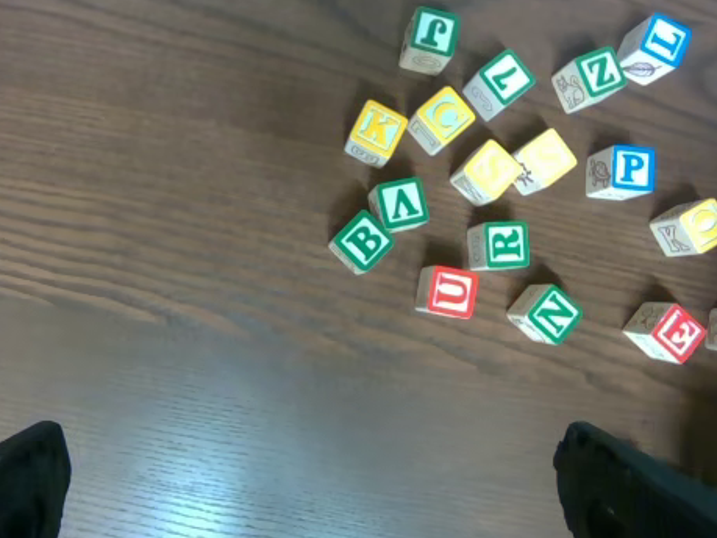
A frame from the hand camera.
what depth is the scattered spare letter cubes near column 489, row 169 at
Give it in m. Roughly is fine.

0.35 m

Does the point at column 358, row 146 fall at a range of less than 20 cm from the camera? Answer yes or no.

No

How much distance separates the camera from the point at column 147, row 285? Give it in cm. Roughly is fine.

33 cm

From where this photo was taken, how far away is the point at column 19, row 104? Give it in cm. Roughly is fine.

33 cm

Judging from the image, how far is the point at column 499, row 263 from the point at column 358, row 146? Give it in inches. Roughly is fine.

5 in

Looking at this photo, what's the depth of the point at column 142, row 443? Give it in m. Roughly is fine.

0.33 m

